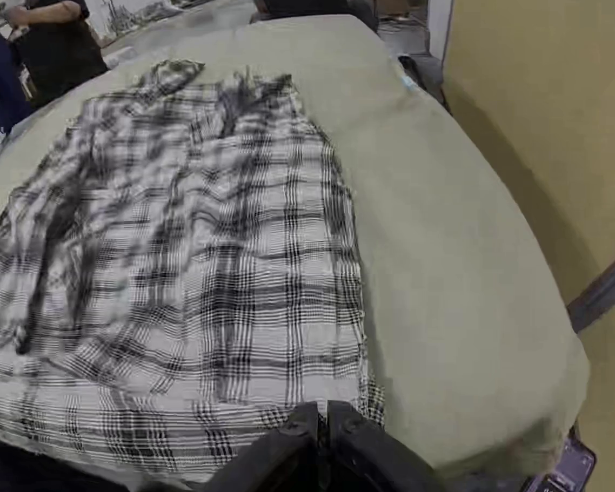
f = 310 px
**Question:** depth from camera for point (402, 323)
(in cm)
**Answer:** 17.5 cm

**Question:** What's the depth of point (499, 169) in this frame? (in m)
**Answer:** 0.749 m

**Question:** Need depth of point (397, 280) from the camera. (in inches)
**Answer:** 7.6 in

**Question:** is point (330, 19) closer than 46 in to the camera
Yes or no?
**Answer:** Yes

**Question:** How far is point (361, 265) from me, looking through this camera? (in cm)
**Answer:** 20.6 cm

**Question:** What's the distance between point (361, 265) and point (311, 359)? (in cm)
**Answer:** 7.4 cm

